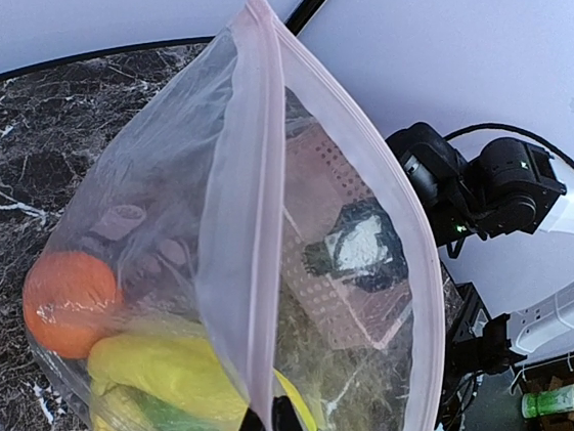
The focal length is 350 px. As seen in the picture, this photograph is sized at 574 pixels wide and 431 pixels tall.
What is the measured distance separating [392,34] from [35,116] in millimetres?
653

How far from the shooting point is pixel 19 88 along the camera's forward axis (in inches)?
13.45

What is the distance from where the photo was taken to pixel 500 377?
2.134ft

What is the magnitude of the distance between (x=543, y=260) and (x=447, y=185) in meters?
0.521

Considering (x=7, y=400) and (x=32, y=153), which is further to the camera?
(x=32, y=153)

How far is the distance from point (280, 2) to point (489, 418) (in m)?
0.982

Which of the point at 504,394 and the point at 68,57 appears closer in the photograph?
the point at 68,57

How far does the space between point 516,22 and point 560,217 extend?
443mm

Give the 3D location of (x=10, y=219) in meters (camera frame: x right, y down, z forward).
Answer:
(-0.286, 0.002, 0.286)

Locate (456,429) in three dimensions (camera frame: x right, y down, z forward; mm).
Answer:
(316, 382, 505)

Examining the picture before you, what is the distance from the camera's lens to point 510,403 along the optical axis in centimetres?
63.4

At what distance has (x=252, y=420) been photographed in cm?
7.5

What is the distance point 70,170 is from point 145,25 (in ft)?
0.968

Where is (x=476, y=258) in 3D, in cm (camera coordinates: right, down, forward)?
(42.6, 9.3, 70.8)

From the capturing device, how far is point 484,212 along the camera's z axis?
0.912 feet

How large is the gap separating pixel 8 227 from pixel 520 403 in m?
1.064

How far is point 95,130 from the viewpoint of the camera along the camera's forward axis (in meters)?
0.385

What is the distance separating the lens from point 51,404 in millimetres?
238

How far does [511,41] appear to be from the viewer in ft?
1.641

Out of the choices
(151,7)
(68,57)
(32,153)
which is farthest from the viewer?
(151,7)

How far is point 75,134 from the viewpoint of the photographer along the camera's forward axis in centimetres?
36.7

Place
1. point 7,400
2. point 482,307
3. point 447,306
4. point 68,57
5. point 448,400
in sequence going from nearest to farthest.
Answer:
point 7,400
point 68,57
point 448,400
point 447,306
point 482,307

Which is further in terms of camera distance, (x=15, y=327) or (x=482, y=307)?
(x=482, y=307)
